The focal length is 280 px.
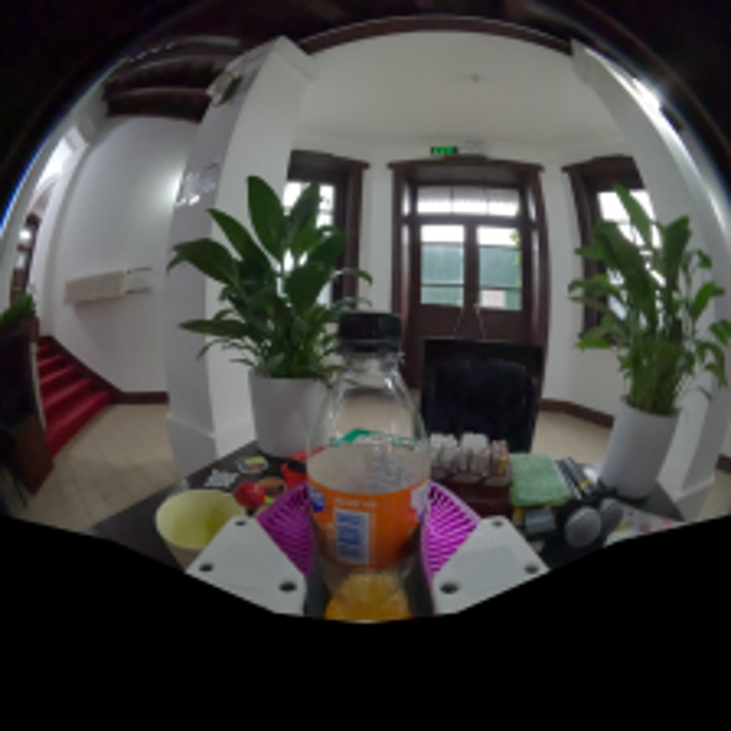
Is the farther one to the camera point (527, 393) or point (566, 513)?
point (527, 393)

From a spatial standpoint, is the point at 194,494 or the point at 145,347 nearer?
the point at 194,494

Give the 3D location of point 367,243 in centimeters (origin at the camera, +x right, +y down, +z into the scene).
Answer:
(-0.3, -151.5, 336.0)

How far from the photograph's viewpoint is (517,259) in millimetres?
2982

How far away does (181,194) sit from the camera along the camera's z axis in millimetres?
1045

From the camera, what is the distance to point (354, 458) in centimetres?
9.5

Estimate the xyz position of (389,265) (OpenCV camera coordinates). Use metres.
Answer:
(0.272, -1.183, 3.303)

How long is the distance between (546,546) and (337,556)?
32.6cm

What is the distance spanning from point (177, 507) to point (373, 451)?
25.3 centimetres

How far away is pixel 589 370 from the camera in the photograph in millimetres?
2467

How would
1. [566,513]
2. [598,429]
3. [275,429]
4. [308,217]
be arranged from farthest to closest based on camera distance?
[598,429]
[275,429]
[308,217]
[566,513]

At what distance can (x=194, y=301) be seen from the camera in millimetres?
1061

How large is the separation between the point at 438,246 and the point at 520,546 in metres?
3.739

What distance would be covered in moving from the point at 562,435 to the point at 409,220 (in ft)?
10.152

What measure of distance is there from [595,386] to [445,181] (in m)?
3.177

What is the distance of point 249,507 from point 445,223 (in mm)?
3773

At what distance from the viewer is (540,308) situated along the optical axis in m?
2.659

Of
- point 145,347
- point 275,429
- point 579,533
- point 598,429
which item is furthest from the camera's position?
point 145,347

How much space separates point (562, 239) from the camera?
94.36 inches

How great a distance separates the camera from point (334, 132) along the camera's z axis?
2678mm

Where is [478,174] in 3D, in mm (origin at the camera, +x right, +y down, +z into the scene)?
(1397, -2390, 2800)

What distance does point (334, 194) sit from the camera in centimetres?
336.6

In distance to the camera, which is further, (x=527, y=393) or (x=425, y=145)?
(x=425, y=145)
